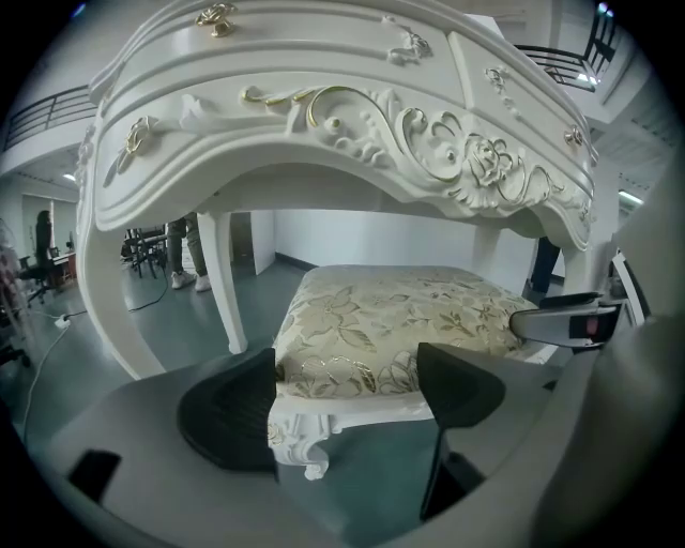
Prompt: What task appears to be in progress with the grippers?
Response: The grippers appear to be handling the upholstered stool in order to move it.

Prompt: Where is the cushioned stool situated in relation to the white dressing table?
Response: The cushioned stool is partly beneath the white dressing table.

Prompt: For this image, is the camera closer to point (438, 169) or not, when compared with the table at (218, 278)?
Response: Yes

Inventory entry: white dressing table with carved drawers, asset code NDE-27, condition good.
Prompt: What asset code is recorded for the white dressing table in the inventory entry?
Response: The recorded asset code is NDE-27.

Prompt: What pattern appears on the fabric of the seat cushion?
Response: A floral pattern

